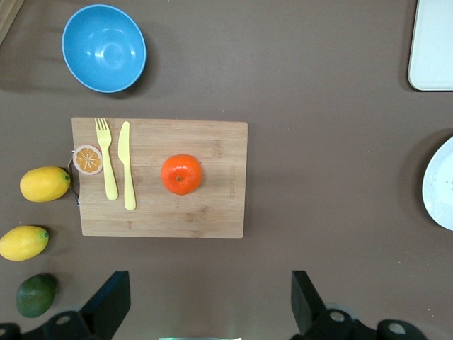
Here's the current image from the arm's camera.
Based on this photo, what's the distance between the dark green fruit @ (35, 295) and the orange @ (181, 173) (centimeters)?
Approximately 39.0cm.
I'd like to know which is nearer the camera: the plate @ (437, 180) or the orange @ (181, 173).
The orange.
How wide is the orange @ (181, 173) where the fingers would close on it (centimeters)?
Approximately 7.4cm.
